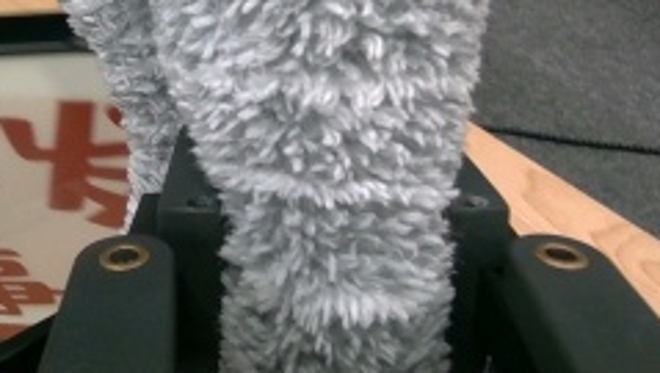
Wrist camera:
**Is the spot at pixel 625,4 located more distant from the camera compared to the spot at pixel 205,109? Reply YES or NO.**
YES

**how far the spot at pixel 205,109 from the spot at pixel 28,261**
approx. 13.6 centimetres

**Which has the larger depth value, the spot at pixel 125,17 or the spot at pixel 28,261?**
the spot at pixel 28,261

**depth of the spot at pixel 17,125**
approx. 13.5 centimetres

